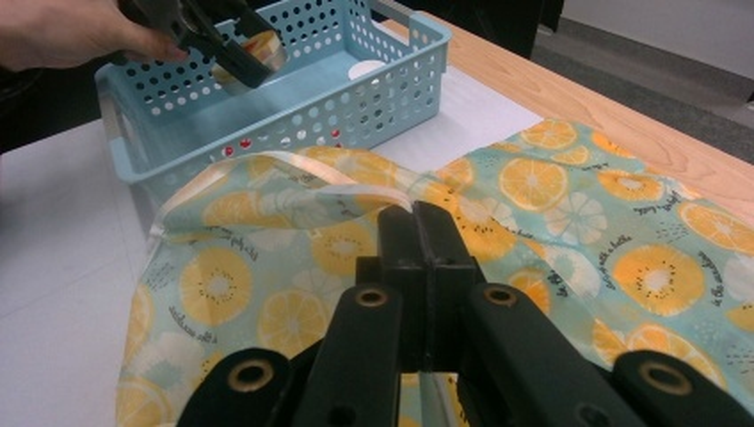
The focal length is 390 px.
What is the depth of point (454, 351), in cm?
8.2
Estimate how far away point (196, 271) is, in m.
0.189
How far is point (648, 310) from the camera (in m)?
0.241
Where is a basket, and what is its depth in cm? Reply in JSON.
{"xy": [182, 125], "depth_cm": 44.0}
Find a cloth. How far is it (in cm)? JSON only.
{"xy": [587, 230], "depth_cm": 28.1}
